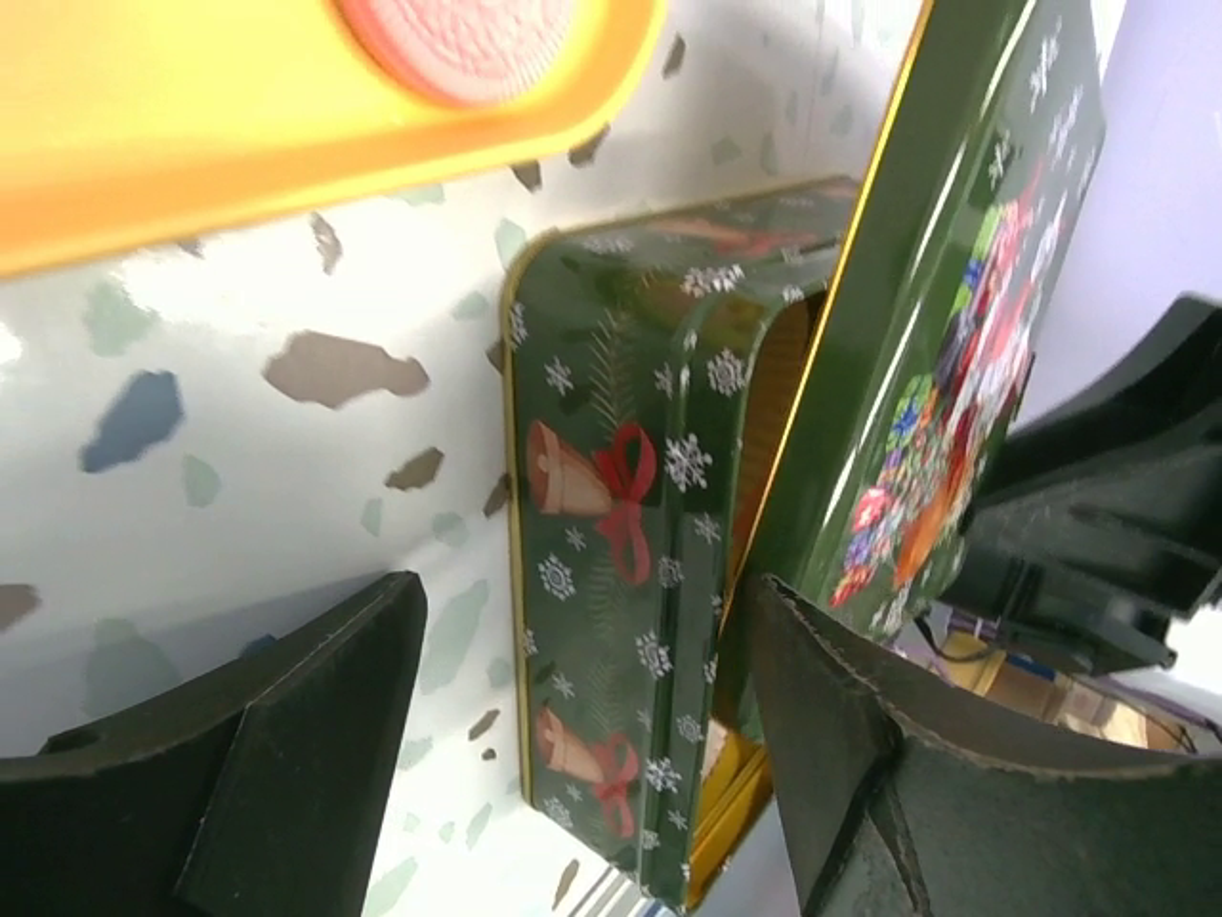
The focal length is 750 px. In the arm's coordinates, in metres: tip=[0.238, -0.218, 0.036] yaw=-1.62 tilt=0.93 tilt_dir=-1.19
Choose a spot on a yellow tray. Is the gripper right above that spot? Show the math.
Yellow tray: at (163, 119)
Where the gripper would land: (481, 534)
Offset right in the image ≈ -0.046 m
Offset up in the image ≈ 0.086 m
Image right, in the arm's axes = (cos(yaw), sin(yaw)) = (cos(-1.62), sin(-1.62)) = (-0.049, -0.999)
Image up, in the arm's axes = (-sin(yaw), cos(yaw)) = (0.999, -0.049)
Move = offset right × image right + offset up × image up = -0.046 × (-0.049, -0.999) + 0.086 × (0.999, -0.049) = (0.088, 0.042) m
New position = tip + move = (0.238, -0.218) + (0.088, 0.042) = (0.326, -0.176) m
Length of the move = √(0.088² + 0.042²) = 0.098 m
Lined up (within 0.02 m)? 0.098 ≥ 0.02, so no
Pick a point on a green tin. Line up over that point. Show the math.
Green tin: at (659, 333)
Where the gripper would land: (481, 534)
Offset right in the image ≈ 0.008 m
Offset up in the image ≈ 0.052 m
Image right, in the arm's axes = (cos(yaw), sin(yaw)) = (cos(-1.62), sin(-1.62)) = (-0.049, -0.999)
Image up, in the arm's axes = (-sin(yaw), cos(yaw)) = (0.999, -0.049)
Move = offset right × image right + offset up × image up = 0.008 × (-0.049, -0.999) + 0.052 × (0.999, -0.049) = (0.052, -0.011) m
New position = tip + move = (0.238, -0.218) + (0.052, -0.011) = (0.290, -0.229) m
Length of the move = √(0.052² + (-0.011)²) = 0.053 m
Lined up to begin with (within 0.02 m)? 0.053 ≥ 0.02, so no
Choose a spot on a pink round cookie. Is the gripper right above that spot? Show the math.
Pink round cookie: at (468, 52)
Where the gripper would land: (481, 534)
Offset right in the image ≈ -0.004 m
Offset up in the image ≈ 0.093 m
Image right, in the arm's axes = (cos(yaw), sin(yaw)) = (cos(-1.62), sin(-1.62)) = (-0.049, -0.999)
Image up, in the arm's axes = (-sin(yaw), cos(yaw)) = (0.999, -0.049)
Move = offset right × image right + offset up × image up = -0.004 × (-0.049, -0.999) + 0.093 × (0.999, -0.049) = (0.093, -0.001) m
New position = tip + move = (0.238, -0.218) + (0.093, -0.001) = (0.331, -0.219) m
Length of the move = √(0.093² + (-0.001)²) = 0.093 m
Lined up (within 0.02 m)? 0.093 ≥ 0.02, so no
